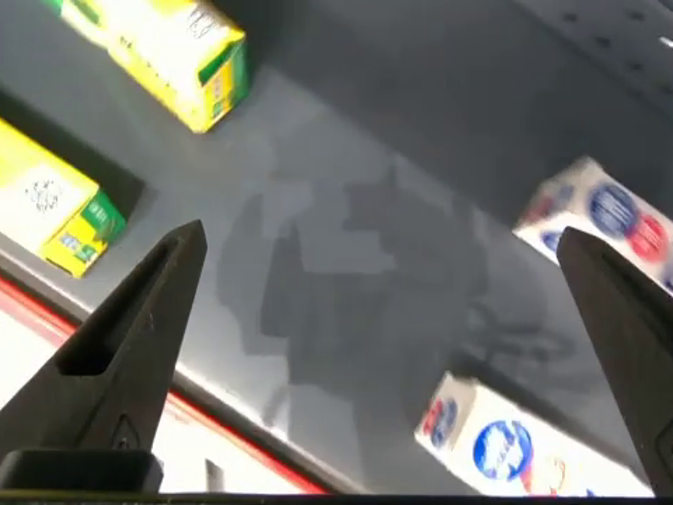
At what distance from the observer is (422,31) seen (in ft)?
0.878

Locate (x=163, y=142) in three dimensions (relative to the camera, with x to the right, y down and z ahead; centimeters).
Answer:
(-8.7, -5.6, 23.5)

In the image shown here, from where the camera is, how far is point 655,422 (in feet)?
0.270

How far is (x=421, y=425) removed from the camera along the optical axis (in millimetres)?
233

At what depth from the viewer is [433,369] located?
240 mm

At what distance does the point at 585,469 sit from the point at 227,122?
0.240 meters

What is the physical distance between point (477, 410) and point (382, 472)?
0.062 m

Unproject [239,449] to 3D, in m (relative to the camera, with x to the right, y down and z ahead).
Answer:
(-0.046, 0.093, 0.217)

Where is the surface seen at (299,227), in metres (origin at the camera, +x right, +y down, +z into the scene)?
(-0.019, -0.013, 0.240)

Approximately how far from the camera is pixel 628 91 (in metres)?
0.276

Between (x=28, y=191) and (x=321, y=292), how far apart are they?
0.432ft

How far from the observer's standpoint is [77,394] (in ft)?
0.242

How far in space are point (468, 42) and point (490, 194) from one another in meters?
0.093

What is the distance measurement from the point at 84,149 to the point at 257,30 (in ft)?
0.361

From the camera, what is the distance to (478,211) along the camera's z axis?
0.255 metres

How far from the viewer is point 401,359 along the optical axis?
0.238m

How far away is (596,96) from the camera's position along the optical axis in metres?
0.273

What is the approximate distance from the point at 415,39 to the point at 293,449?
0.766ft
